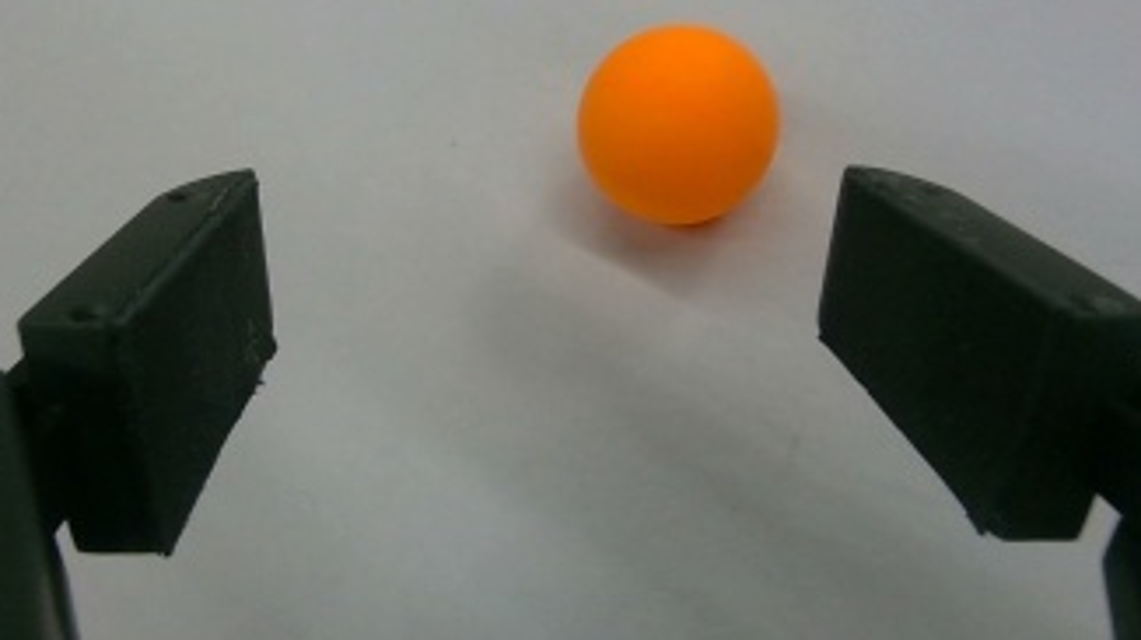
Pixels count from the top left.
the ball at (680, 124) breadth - 4 centimeters
